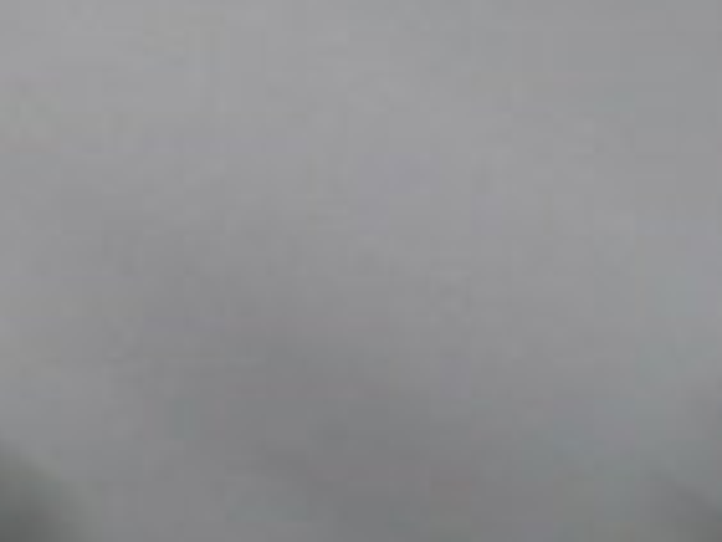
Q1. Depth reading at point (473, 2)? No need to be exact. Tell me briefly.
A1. 0.14 m or so.

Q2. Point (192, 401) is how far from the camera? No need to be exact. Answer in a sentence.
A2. That's 0.11 m.

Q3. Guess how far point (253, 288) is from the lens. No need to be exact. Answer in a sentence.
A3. I'd estimate 0.12 m.

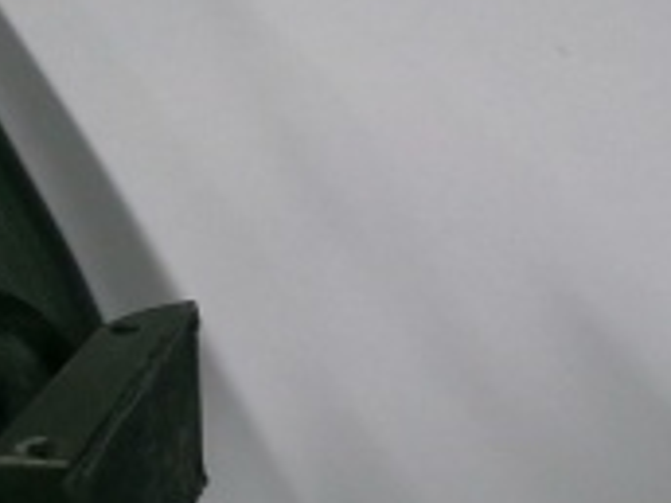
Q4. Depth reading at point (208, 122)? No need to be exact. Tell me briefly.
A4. 0.23 m or so.

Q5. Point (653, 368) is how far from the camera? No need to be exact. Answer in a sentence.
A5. That's 0.18 m.

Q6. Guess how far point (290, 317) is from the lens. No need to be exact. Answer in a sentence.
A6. I'd estimate 0.19 m.

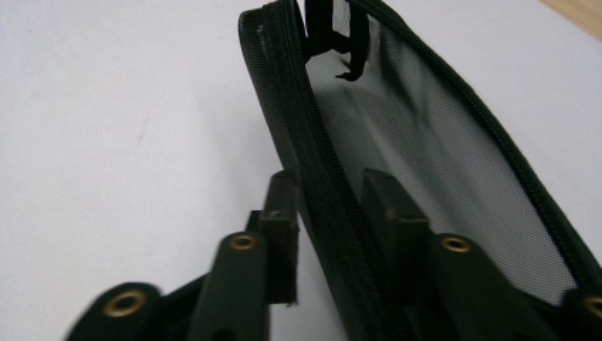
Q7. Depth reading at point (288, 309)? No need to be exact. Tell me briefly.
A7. 0.13 m or so.

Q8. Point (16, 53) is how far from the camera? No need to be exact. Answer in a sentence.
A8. That's 0.20 m.

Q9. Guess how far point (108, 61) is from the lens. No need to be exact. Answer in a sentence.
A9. I'd estimate 0.20 m.

